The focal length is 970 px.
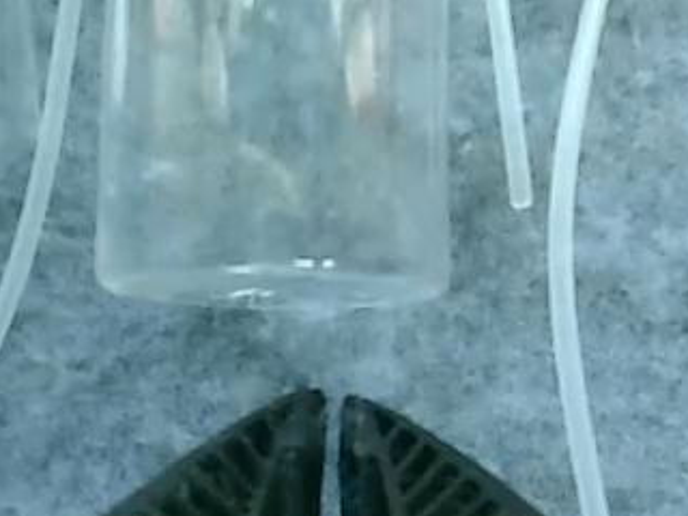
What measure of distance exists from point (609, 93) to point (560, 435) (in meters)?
0.049

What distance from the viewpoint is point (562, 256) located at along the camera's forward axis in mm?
134

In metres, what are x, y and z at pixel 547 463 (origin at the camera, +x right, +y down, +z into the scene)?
(0.028, 0.028, 0.131)

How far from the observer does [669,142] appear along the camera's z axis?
13.4 cm

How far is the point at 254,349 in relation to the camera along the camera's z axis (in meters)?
0.138

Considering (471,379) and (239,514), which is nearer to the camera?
(239,514)

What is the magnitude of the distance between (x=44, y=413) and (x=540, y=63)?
3.42 inches

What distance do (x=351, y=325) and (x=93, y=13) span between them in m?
0.062

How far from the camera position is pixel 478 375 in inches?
5.26

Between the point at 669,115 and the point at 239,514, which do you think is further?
the point at 669,115

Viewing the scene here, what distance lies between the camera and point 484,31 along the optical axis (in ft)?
0.459

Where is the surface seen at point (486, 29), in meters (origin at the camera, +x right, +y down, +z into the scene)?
(0.021, -0.033, 0.140)

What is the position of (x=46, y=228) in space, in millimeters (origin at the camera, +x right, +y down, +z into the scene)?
(-43, -4, 144)

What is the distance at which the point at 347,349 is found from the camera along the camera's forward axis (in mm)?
136

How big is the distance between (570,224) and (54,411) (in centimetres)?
7.8

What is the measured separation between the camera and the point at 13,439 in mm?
141

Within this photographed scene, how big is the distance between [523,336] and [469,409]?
13 millimetres

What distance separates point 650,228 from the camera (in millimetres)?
133

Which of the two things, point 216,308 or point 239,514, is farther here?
point 216,308

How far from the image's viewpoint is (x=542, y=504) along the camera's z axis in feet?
0.428

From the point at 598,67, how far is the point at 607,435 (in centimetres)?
5.2
